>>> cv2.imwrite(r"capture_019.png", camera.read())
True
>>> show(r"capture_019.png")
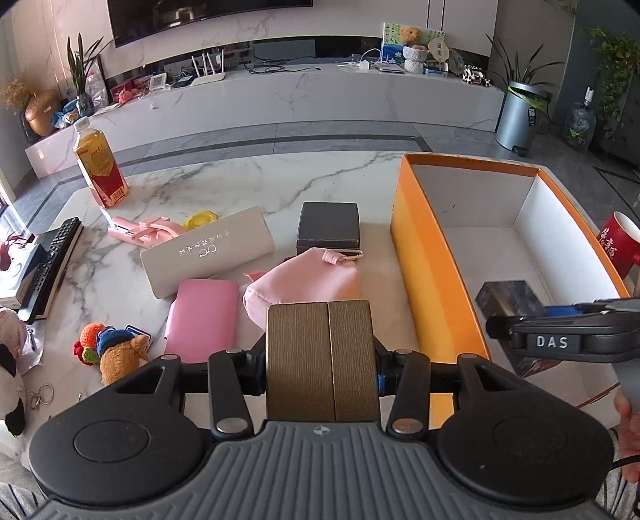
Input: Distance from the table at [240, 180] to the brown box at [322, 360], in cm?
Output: 44.2
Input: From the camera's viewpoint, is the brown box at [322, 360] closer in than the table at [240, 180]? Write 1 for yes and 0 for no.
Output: 1
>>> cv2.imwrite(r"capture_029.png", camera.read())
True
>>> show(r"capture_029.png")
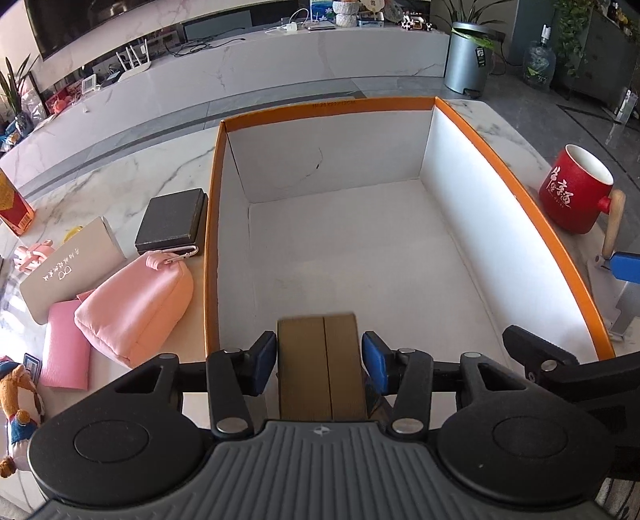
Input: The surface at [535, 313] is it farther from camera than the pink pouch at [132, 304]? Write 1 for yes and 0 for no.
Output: 0
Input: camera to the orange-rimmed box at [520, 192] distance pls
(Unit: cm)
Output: 17.3
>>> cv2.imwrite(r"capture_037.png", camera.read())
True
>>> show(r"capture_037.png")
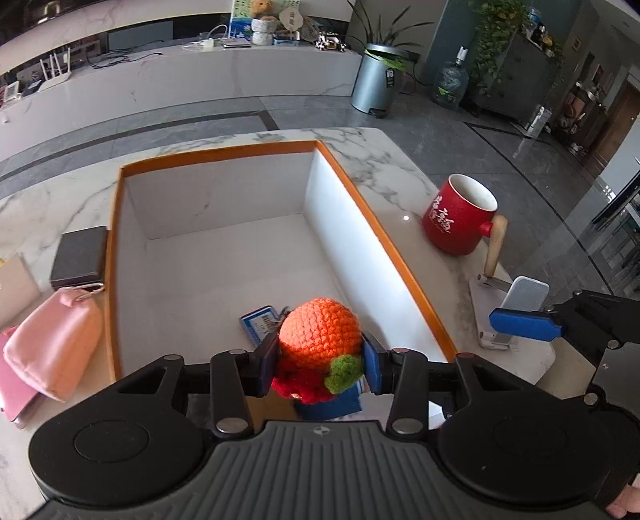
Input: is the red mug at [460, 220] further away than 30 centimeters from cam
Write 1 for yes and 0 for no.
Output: 1
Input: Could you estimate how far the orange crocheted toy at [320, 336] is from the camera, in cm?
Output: 12.2
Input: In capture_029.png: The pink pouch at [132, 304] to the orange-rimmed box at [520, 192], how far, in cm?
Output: 31.6
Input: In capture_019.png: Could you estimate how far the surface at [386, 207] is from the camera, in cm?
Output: 43.2
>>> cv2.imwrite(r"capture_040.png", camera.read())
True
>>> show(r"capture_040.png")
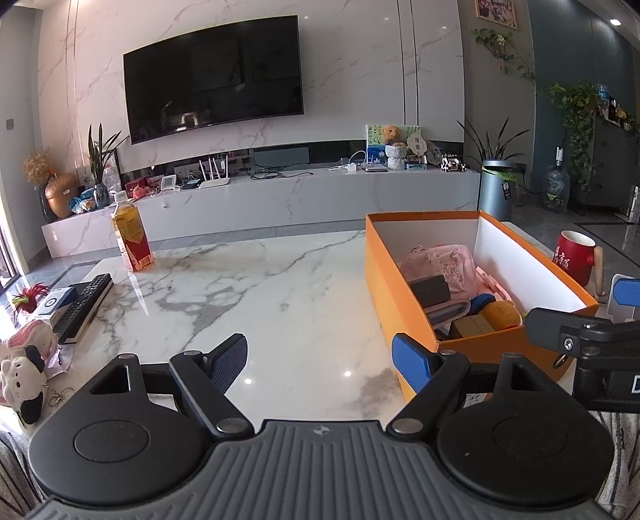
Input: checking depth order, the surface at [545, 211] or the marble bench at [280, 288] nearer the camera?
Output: marble bench at [280, 288]
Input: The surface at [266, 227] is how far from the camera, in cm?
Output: 185.7
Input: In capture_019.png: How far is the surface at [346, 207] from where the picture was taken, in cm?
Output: 37.8
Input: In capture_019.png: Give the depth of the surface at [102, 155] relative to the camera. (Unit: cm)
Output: 39.3
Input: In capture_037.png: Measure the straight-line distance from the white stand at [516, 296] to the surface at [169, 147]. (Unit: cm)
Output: 56.3
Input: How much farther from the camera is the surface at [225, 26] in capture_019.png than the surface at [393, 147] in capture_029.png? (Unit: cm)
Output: 95.2
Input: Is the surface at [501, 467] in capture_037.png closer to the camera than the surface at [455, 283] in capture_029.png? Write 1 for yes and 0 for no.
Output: 1
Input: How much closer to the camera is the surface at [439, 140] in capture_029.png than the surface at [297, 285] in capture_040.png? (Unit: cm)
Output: 23.9
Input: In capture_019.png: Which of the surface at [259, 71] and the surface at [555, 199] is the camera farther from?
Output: surface at [259, 71]
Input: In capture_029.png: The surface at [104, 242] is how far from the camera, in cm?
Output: 26.8
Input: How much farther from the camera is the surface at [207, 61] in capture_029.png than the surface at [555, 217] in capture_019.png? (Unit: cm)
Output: 87.5
